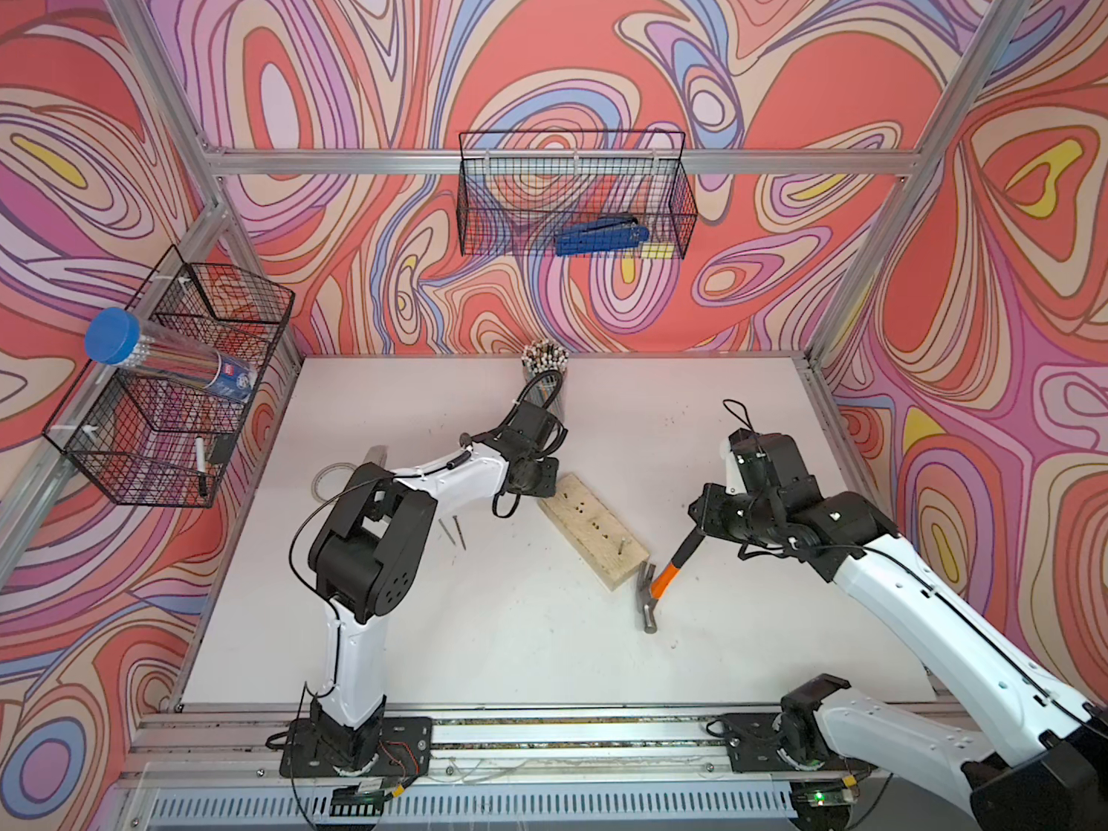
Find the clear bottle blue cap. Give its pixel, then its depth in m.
(115, 335), 0.630 m
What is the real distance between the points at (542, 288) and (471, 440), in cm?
51.9
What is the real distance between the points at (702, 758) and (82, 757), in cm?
79.2
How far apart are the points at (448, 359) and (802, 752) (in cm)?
96.0
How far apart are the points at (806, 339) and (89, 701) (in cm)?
141.2
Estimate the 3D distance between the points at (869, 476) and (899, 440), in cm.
12.0
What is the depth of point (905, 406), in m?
0.97
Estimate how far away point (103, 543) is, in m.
0.71
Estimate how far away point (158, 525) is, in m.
0.82
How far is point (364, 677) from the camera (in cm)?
60.8
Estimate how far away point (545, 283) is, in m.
1.14
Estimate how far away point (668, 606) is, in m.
0.88
